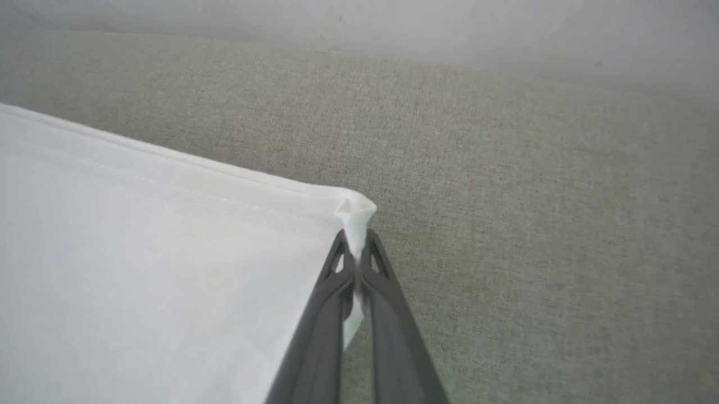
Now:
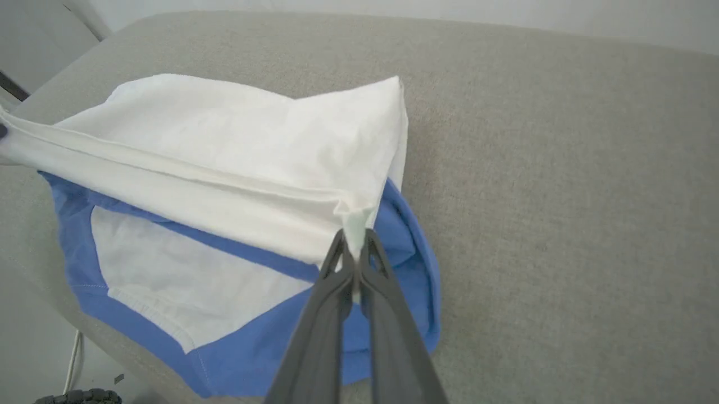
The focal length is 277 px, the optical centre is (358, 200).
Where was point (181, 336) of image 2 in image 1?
out of view
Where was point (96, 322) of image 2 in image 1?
out of view
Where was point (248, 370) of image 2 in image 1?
out of view
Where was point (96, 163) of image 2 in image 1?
out of view
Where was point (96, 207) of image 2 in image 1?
out of view
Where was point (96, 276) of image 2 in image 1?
out of view
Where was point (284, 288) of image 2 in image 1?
out of view
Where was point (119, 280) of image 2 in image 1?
out of view
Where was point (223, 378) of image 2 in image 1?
out of view
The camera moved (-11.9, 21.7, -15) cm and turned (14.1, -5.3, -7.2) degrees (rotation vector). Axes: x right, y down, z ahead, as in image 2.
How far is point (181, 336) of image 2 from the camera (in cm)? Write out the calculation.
Same point in image 1: out of view, so can't triangulate
Depth ≈ 18.0 cm
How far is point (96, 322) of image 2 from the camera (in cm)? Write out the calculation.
Same point in image 1: out of view, so can't triangulate
Depth ≈ 20.1 cm
